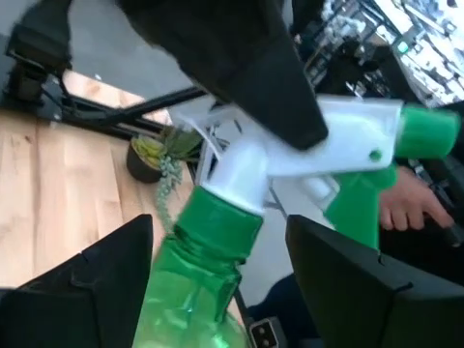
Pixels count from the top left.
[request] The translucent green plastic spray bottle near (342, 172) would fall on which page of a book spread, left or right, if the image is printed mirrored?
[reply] Left
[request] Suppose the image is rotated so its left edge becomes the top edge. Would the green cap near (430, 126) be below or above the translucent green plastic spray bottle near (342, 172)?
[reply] Below
